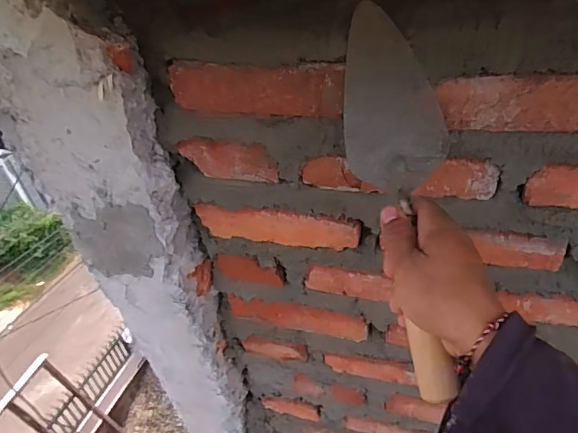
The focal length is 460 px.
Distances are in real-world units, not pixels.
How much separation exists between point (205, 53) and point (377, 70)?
6.21 inches

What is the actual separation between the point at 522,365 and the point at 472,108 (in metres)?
0.215

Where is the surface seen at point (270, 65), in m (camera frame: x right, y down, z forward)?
(-0.015, -0.135, 0.412)

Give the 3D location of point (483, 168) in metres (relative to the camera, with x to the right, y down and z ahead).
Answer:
(0.181, -0.045, 0.408)

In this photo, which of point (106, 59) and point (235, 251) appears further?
point (235, 251)

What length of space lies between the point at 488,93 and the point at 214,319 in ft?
1.611

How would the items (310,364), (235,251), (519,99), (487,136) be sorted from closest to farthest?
(519,99)
(487,136)
(235,251)
(310,364)

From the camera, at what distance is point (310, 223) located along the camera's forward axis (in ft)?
1.673

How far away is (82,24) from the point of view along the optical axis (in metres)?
0.416

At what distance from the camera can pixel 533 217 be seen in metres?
0.426

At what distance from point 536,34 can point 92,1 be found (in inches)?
15.86

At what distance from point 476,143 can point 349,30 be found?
150 millimetres

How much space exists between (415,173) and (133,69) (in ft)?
0.935

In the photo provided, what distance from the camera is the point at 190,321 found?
64.0 centimetres

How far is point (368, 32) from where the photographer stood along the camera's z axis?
14.75 inches

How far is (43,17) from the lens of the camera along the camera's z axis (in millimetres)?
422

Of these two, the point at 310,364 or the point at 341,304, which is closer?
the point at 341,304

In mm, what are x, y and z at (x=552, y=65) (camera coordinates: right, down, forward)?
(209, -120, 341)

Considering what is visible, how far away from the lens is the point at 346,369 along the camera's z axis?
0.664m

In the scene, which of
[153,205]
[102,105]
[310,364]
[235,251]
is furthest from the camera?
[310,364]

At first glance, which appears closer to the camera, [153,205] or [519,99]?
[519,99]

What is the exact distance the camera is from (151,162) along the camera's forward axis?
0.502 meters

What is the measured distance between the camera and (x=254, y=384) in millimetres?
784
